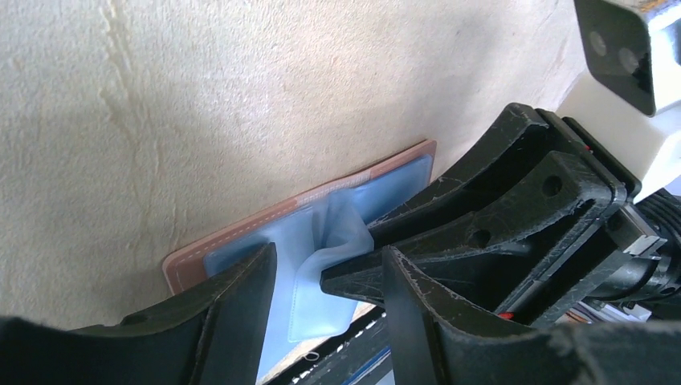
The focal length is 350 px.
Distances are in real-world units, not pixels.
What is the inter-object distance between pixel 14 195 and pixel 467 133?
0.23m

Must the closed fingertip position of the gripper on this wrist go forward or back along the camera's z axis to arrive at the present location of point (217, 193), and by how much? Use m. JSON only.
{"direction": "back", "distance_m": 0.023}

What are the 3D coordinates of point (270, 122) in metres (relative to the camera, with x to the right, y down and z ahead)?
(-0.028, -0.027, 0.126)

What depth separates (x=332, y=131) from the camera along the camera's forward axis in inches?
5.94

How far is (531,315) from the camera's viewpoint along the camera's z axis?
6.10 inches

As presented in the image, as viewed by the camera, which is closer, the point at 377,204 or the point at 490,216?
the point at 490,216

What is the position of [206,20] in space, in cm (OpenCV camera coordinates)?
(-3.9, -4.9, 9.6)

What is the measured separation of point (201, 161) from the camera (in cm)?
11.5

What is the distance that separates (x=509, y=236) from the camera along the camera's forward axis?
5.05 inches

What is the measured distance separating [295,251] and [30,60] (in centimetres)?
11.3

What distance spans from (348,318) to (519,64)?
215 millimetres

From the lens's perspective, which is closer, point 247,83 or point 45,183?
point 45,183

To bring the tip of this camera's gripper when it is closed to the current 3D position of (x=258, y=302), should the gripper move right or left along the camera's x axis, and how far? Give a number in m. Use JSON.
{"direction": "left", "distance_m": 0.021}

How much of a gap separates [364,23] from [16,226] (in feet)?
0.42

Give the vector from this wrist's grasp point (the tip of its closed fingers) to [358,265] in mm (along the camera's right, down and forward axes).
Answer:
(14, 9, 13)

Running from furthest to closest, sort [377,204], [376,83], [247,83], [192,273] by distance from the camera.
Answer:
[377,204]
[376,83]
[192,273]
[247,83]

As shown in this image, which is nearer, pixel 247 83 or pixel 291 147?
pixel 247 83

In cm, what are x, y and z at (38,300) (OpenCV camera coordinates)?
(-9.0, 3.1, 10.0)

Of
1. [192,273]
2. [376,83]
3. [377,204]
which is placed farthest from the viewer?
[377,204]

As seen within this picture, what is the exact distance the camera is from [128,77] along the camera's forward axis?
8.9cm

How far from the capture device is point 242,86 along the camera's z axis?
11.2 cm

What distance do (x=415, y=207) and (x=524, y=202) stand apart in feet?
0.17

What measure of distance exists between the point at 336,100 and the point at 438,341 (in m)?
0.11

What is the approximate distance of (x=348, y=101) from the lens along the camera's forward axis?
149 mm

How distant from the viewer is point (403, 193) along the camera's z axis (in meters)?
0.20

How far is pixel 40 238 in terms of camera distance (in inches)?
3.65

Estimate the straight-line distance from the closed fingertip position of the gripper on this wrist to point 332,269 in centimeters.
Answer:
2.4
